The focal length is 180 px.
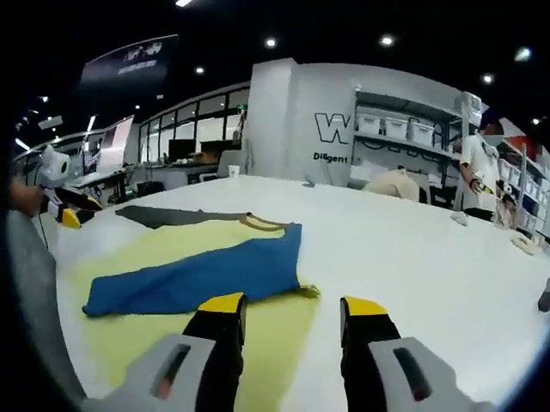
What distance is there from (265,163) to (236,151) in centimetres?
48.5

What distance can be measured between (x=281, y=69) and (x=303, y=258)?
2.98 meters

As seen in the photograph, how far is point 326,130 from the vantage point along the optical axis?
247.3 centimetres

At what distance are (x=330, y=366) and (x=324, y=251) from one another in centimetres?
21.6

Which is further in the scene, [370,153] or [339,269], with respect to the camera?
[370,153]

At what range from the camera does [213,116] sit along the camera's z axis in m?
3.47

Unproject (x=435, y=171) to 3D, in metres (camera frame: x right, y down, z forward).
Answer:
(2.209, -0.648, 1.957)

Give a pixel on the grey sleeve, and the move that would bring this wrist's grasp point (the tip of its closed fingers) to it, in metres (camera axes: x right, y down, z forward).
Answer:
(163, 215), offset (-0.350, -0.055, 0.294)

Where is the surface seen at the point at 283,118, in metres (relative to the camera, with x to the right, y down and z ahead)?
(-0.039, -1.410, 2.373)

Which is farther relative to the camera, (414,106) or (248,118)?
(248,118)

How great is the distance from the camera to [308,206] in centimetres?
59.3

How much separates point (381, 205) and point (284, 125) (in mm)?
2166

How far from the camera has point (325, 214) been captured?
522 mm

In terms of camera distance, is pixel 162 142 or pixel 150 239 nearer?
pixel 150 239

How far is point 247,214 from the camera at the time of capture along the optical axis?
462 mm

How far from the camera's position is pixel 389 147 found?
216.5 cm

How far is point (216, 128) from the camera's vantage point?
11.633 feet

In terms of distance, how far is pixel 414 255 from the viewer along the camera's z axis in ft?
1.00

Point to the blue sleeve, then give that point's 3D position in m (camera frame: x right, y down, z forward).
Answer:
(206, 275), at (-0.108, 0.082, 0.221)
